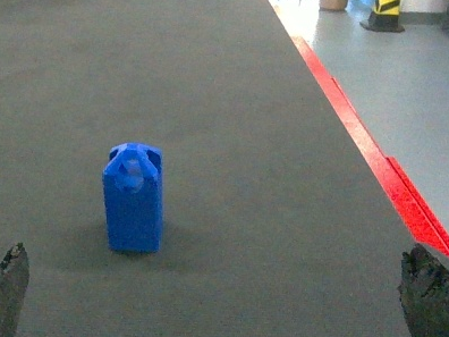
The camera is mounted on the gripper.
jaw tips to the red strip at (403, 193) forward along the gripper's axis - 12.6 inches
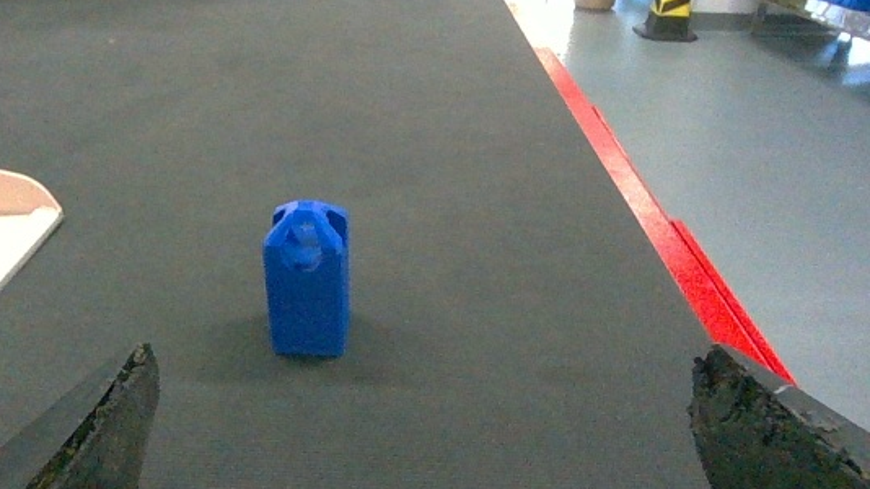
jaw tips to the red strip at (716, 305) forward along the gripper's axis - 11.1 inches
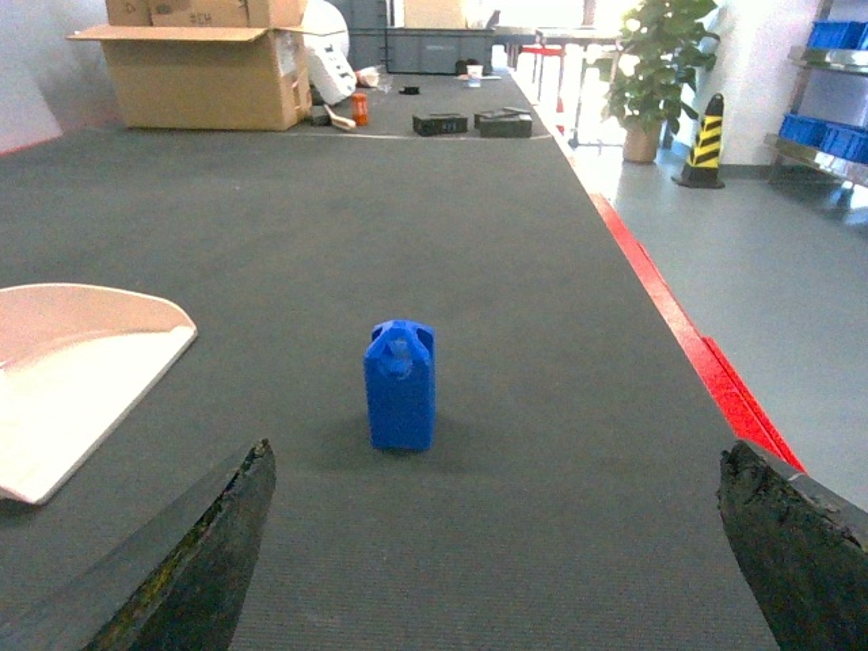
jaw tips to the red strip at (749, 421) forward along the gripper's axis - 10.4 inches
